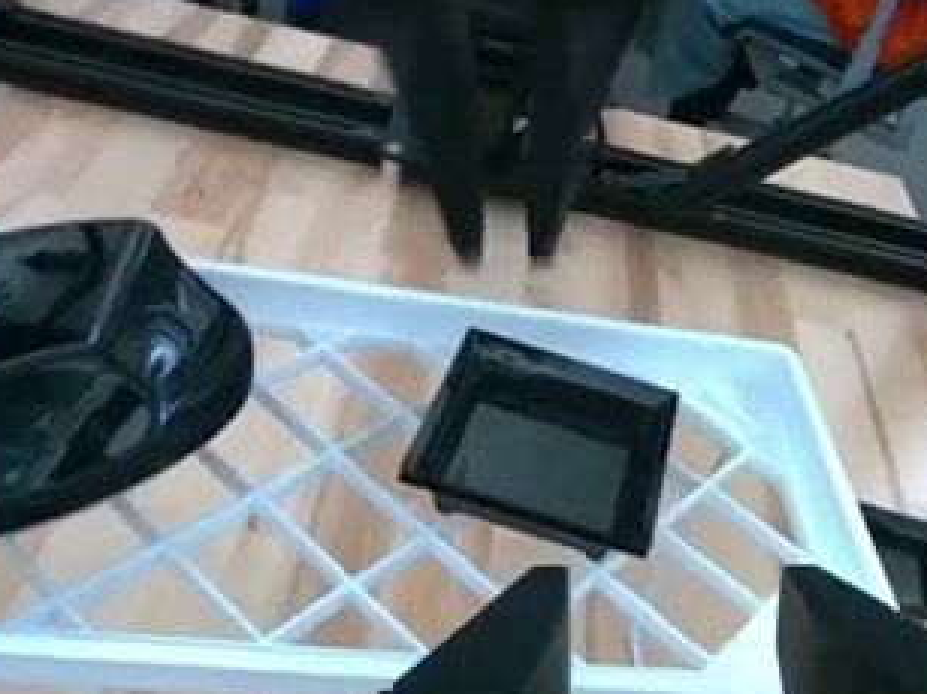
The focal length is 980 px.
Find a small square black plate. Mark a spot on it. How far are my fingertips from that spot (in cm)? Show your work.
Where the fingertips would meet: pixel (683, 618), depth ≈ 11.0 cm
Small square black plate: pixel (535, 457), depth ≈ 26.0 cm
Forward = object depth − fingertip depth = 26.0 − 11.0 = 15.0 cm
Right of the fingertips ≈ -2.5 cm
Down from the fingertips ≈ -1.6 cm
Distance = √(forward² + right² + down²) = √(15.0² + (-2.5)² + (-1.6)²) = 15.3 cm
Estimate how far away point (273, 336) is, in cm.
28.7
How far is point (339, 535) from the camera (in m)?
0.423
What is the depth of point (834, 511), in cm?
27.7
